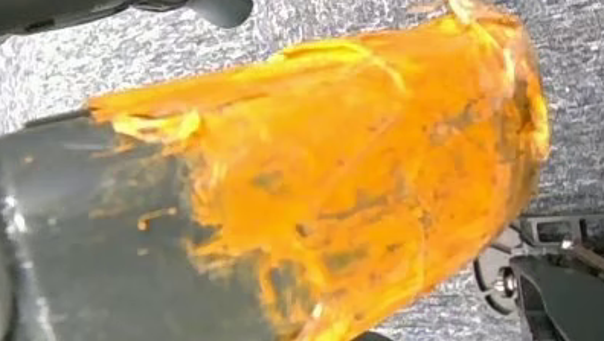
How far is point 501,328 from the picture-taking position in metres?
0.601

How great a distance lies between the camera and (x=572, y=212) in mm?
538

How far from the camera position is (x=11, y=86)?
0.944m

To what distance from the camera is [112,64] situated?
0.827 m

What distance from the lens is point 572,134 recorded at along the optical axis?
1.766 feet

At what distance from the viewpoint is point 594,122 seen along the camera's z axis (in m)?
0.528

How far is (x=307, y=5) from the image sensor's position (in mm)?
659
